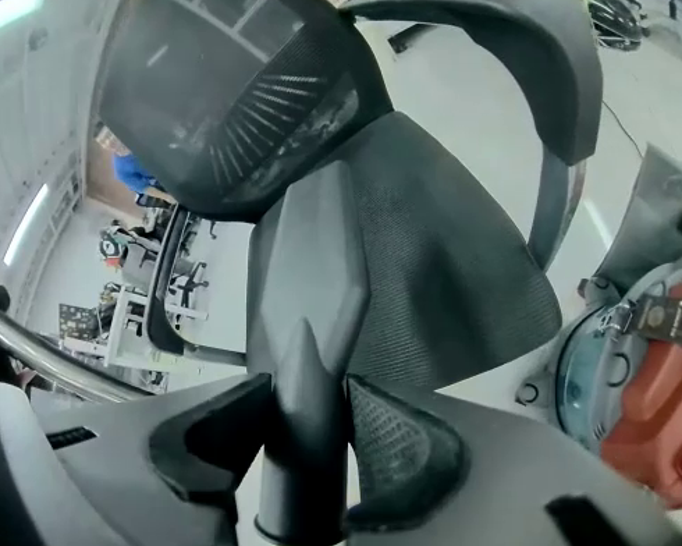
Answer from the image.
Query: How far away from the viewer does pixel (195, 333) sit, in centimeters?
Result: 187.5 centimeters
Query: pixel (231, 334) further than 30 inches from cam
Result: Yes
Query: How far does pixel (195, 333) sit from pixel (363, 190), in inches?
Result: 92.1 inches
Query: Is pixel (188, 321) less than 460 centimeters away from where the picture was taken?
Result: Yes
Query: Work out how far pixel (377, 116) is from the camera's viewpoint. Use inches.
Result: 14.1 inches
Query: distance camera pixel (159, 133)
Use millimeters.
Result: 300 millimeters
